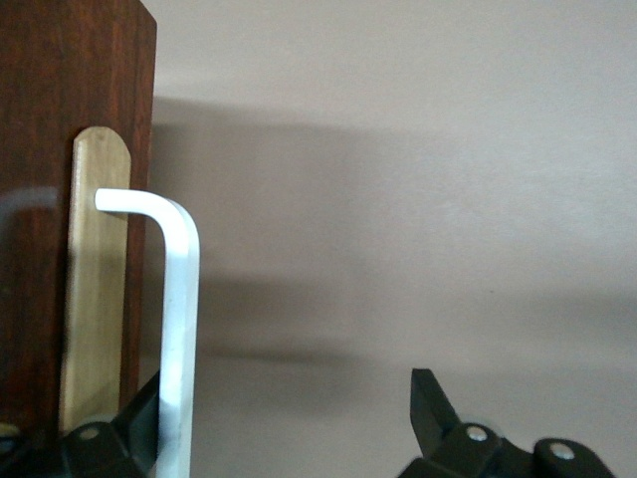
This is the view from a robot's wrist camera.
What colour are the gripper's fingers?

Black

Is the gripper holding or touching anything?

It isn't gripping anything between its fingers, though the left one is right by the handle and may be touching it.

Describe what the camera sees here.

A dark brown wooden panel stands on the left, with a pale rounded strip and a curved bar handle on it. Behind it is a plain light surface with soft shadows across it. Black gripper parts with screws show along the bottom edge.

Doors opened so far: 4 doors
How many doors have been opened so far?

4 doors

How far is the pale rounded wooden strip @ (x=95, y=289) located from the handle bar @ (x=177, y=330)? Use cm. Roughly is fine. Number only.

4

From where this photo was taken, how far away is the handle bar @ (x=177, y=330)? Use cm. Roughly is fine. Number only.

13

